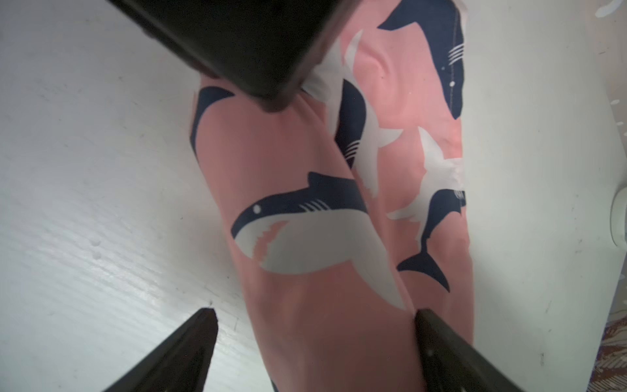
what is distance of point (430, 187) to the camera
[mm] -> around 200 millimeters
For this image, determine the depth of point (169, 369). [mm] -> around 66 millimeters
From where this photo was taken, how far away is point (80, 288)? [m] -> around 0.107 meters
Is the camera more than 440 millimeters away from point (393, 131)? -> no
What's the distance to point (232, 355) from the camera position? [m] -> around 0.138 meters
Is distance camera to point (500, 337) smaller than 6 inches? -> no
